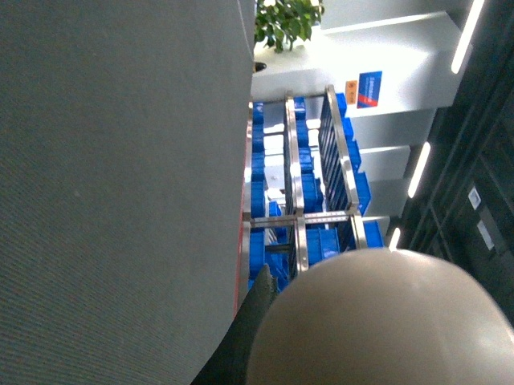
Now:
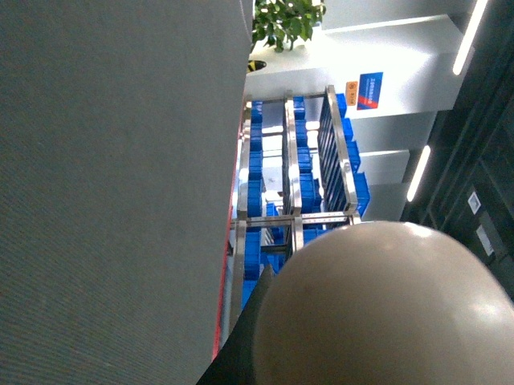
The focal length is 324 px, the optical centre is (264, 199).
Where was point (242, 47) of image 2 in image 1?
[247, 67]
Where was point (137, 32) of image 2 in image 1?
[168, 97]
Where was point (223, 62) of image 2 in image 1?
[231, 90]
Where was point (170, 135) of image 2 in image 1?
[194, 175]
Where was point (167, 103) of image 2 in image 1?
[190, 147]
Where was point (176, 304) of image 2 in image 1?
[203, 318]
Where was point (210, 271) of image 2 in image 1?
[227, 285]
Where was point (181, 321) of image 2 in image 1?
[206, 332]
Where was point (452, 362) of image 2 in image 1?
out of view
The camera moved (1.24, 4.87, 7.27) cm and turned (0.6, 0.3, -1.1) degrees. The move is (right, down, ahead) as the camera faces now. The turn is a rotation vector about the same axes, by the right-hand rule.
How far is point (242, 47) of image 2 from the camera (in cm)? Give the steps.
In image 1: (247, 67)
Lens distortion: small
Corrected for the turn = (247, 67) rotated by (-0.6, -0.3, 1.1) degrees = (248, 71)
Parallax in y = 71 − 47 = 24 px
Pixels from centre = 71 − 199 = -128 px
Depth = (focal length × move down − pixels from centre × move ahead) ÷ parallax = (324 × 4.87 − (-128) × 7.27) ÷ 24 = (1577.88 − (-930.56)) ÷ 24 = 2508.44 ÷ 24 = 104.5 cm
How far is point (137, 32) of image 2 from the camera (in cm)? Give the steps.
In image 1: (168, 97)
Lens distortion: small
Corrected for the turn = (168, 97) rotated by (-0.6, -0.3, 1.1) degrees = (168, 99)
Parallax in y = 99 − 32 = 67 px
Pixels from centre = 99 − 199 = -100 px
Depth = (focal length × move down − pixels from centre × move ahead) ÷ parallax = (324 × 4.87 − (-100) × 7.27) ÷ 67 = (1577.88 − (-727)) ÷ 67 = 2304.88 ÷ 67 = 34.4 cm
